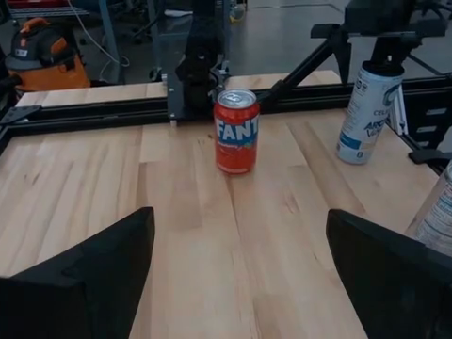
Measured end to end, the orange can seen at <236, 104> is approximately 12.6 centimeters.
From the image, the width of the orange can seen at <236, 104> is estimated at 5.8 centimeters.
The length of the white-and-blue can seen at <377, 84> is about 15.4 centimeters.
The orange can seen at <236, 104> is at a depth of 41.4 centimeters.
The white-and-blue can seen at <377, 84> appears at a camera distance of 40.9 centimeters.
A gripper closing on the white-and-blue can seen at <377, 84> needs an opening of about 5.5 centimeters.
